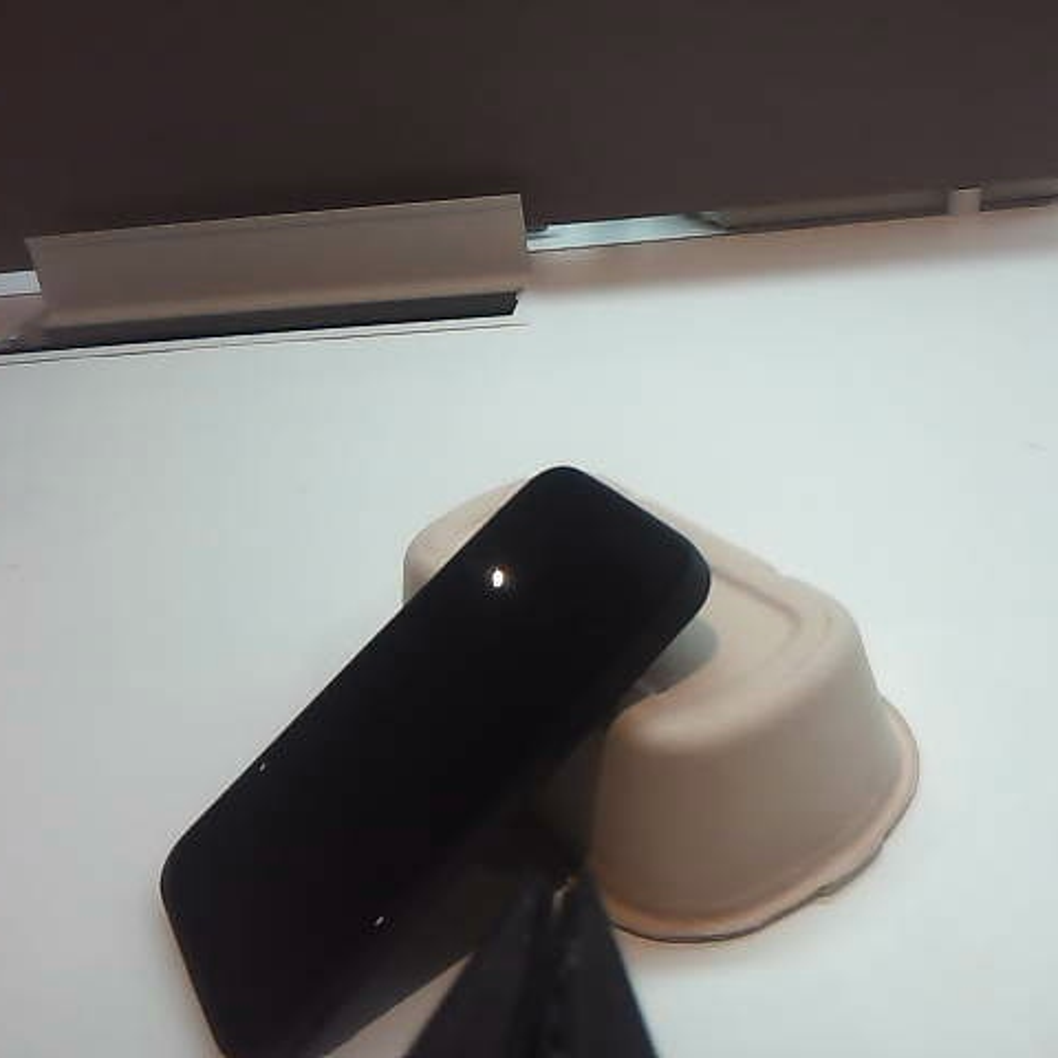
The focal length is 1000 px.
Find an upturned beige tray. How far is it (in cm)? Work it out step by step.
Location: (774, 752)
Edges: (684, 940), (793, 580)
Size in pixels = √((793 − 684)² + (940 − 580)²) = 376 px
Real size ≈ 10.3 cm
Depth = focal length × real size ÷ size in pixels = 1000 × 10.3 ÷ 376 = 27.4 cm
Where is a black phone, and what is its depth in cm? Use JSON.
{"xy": [435, 761], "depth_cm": 25.8}
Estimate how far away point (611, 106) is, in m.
0.710
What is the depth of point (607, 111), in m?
0.712
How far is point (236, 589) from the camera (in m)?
0.410
